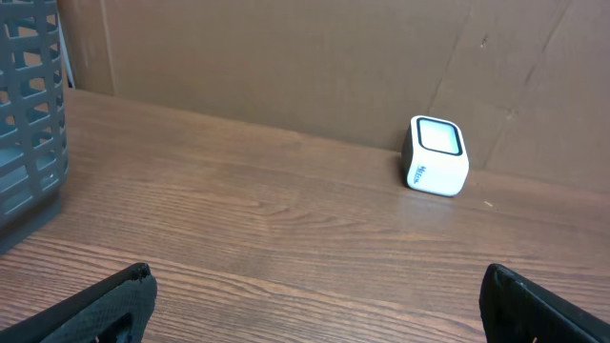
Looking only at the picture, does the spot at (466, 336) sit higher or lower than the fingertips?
Lower

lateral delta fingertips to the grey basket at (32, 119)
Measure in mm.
Left 233 millimeters

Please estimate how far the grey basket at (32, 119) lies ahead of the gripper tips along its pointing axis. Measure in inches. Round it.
7 inches

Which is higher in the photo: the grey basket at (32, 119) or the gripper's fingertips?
The grey basket at (32, 119)

